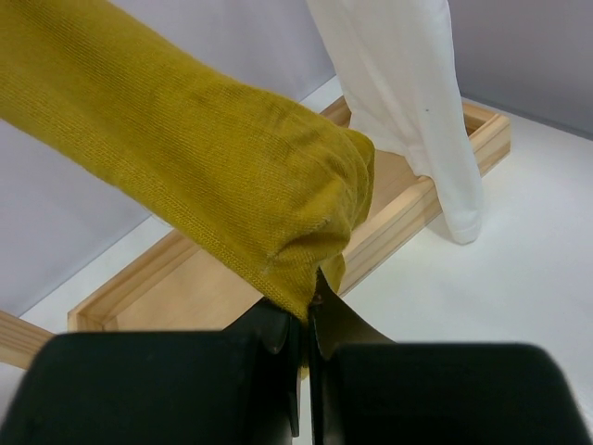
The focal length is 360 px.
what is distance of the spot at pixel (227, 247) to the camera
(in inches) 3.6 inches.
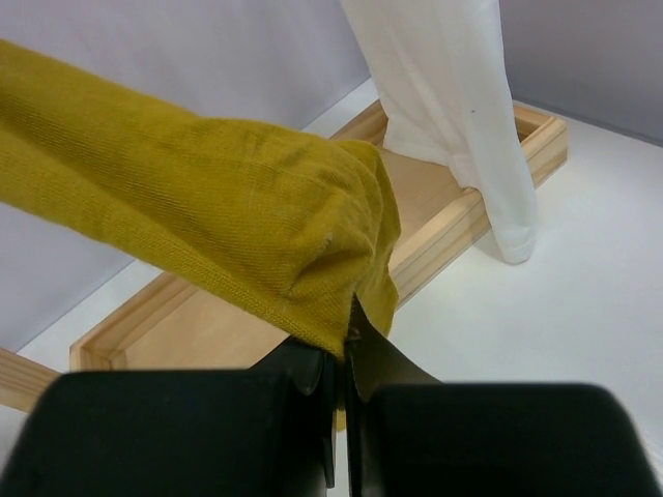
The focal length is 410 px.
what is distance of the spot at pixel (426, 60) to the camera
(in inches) 13.8 inches.
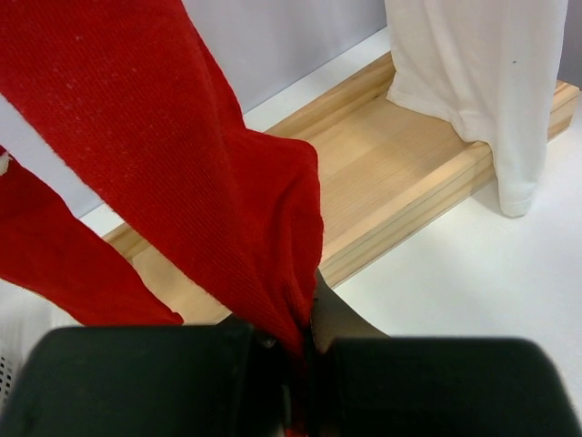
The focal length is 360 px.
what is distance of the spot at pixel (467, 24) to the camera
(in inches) 12.4 inches.
